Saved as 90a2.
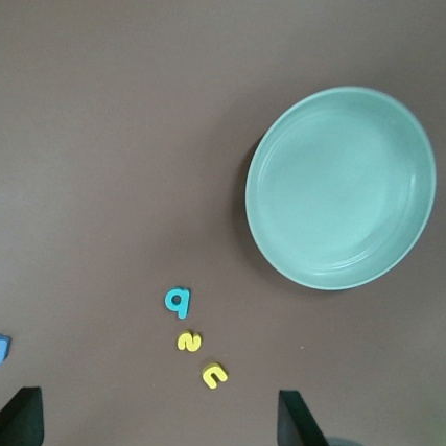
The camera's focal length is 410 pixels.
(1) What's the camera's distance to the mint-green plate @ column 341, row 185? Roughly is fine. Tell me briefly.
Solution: It's about 42 cm away.
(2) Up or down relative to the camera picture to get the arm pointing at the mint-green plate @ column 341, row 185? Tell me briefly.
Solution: Up.
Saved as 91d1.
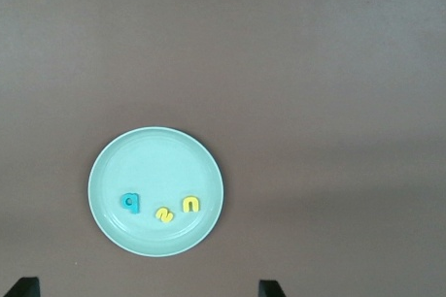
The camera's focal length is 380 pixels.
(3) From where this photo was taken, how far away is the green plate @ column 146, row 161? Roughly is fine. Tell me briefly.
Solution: Looks like 56 cm.
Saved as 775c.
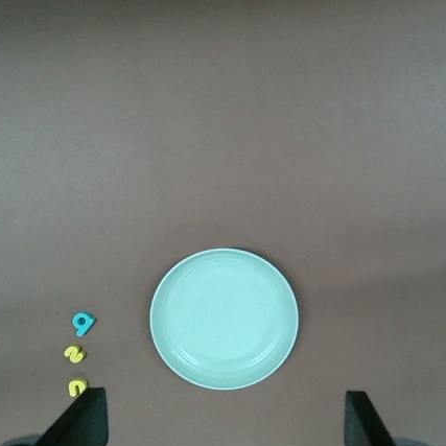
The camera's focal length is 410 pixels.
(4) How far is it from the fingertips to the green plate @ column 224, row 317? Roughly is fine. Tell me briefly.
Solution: Around 40 cm to the green plate @ column 224, row 317.
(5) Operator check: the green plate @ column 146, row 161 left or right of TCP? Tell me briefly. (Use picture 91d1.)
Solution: The answer is left.
